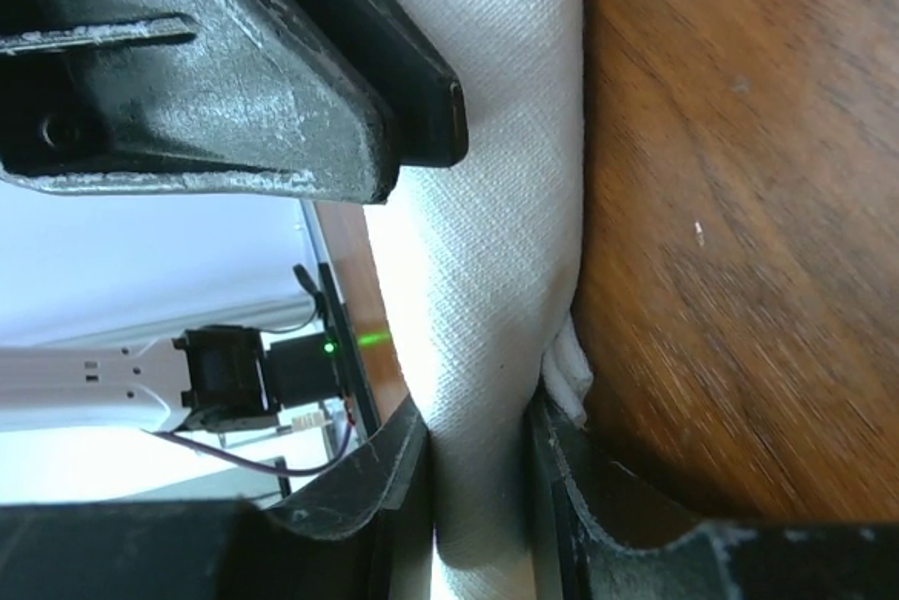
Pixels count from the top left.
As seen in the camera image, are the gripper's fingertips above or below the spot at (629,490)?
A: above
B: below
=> A
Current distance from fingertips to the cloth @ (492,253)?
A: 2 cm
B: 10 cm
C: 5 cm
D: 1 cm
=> C
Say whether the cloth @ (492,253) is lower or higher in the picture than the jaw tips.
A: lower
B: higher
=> B
